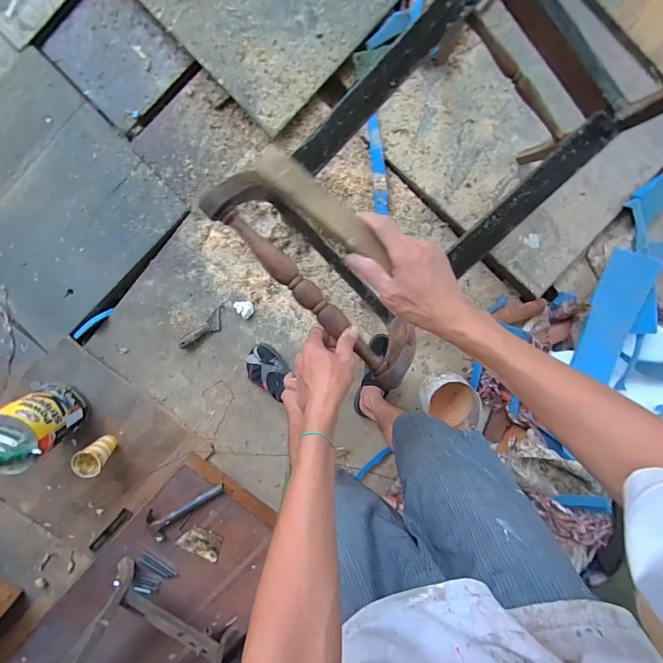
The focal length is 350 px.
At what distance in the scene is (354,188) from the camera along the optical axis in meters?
0.988

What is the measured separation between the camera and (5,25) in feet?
3.042

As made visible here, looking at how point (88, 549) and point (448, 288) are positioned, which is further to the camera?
point (88, 549)

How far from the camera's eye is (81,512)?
3.804 feet

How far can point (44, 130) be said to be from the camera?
0.960 meters

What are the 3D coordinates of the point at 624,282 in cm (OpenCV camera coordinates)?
(84.2, -14.2, 100.2)

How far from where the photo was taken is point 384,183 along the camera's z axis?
96.3 cm

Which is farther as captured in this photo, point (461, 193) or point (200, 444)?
point (200, 444)

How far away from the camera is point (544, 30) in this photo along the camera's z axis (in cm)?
56.7

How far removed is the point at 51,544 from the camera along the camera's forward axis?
1.170 meters

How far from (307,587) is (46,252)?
1184 millimetres

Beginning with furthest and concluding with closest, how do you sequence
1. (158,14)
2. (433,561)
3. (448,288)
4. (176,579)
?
1. (176,579)
2. (158,14)
3. (433,561)
4. (448,288)

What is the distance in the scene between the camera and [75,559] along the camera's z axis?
47.07 inches

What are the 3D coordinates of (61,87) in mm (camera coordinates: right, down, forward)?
(-739, -668, 954)

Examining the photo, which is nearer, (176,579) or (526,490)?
(526,490)

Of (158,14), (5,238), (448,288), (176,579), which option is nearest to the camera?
(448,288)

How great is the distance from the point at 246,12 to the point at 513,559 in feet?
4.167

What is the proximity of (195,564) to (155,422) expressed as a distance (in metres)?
0.548

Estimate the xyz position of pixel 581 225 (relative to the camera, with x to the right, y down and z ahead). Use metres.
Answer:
(0.710, -0.301, 0.988)

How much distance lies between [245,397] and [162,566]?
617 millimetres

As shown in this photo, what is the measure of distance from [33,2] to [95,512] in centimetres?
149.2

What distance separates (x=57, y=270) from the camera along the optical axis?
3.373ft

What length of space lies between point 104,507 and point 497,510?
1.254 metres
